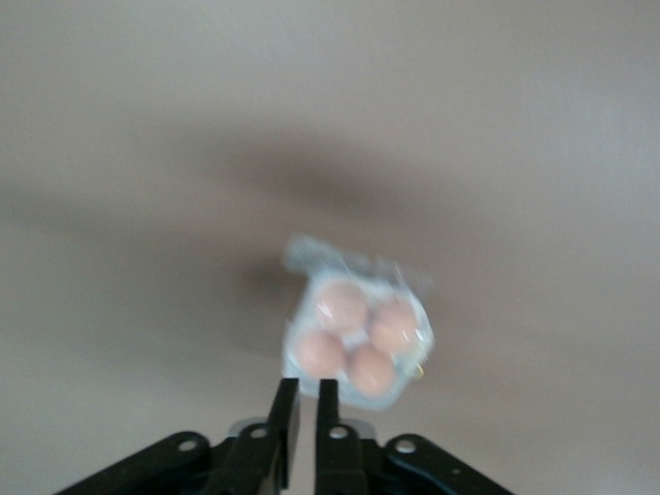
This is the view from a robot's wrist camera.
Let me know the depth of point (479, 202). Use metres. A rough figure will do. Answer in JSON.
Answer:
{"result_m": 0.34}
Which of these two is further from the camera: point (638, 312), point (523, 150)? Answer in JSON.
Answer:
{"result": "point (638, 312)"}
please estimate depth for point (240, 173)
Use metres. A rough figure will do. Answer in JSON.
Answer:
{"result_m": 0.30}
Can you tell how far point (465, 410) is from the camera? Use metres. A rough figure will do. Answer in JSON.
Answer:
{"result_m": 0.45}
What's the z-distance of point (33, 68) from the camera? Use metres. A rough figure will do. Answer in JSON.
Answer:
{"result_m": 0.25}
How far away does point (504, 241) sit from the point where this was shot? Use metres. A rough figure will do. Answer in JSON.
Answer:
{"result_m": 0.36}
